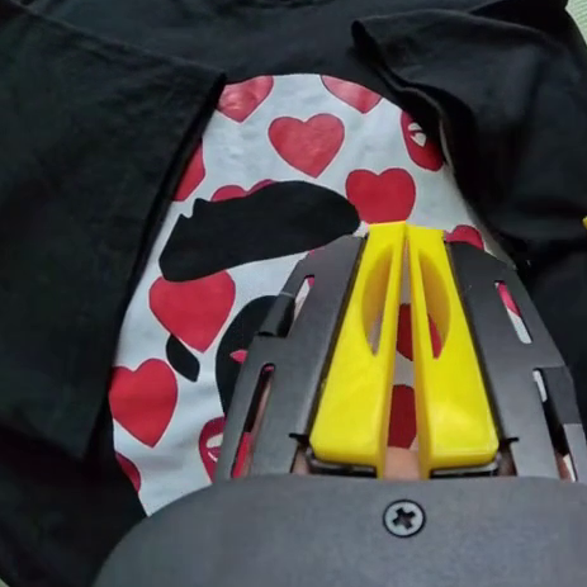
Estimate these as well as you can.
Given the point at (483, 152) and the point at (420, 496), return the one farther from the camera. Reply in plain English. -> The point at (483, 152) lies farther out.
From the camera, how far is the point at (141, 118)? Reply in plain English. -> Maybe 6.6in.
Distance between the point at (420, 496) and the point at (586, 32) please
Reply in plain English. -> That's roughly 16.3in.
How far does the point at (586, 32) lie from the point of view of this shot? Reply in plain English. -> Close to 7.9in.
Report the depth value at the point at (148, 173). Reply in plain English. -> Close to 6.5in.
